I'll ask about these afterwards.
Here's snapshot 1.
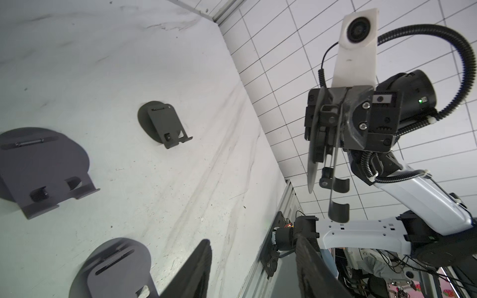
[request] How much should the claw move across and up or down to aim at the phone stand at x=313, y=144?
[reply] Right 60 mm, then up 24 mm.
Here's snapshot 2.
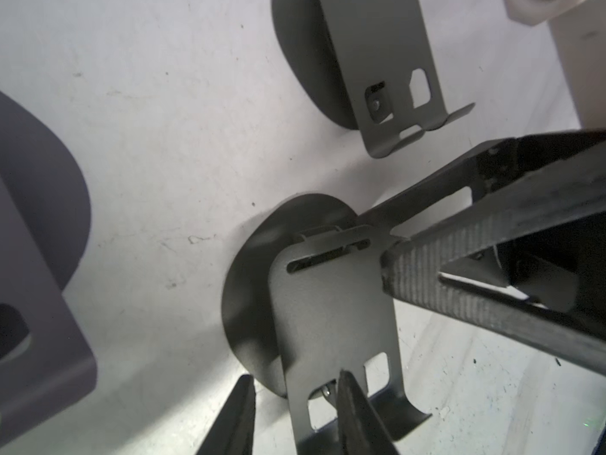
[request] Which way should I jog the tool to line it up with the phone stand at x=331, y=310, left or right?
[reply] Right.
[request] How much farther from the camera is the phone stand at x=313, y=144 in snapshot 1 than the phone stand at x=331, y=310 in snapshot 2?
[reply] 37 mm.
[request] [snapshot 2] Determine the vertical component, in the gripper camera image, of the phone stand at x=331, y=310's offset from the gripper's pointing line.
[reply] Up 8 mm.
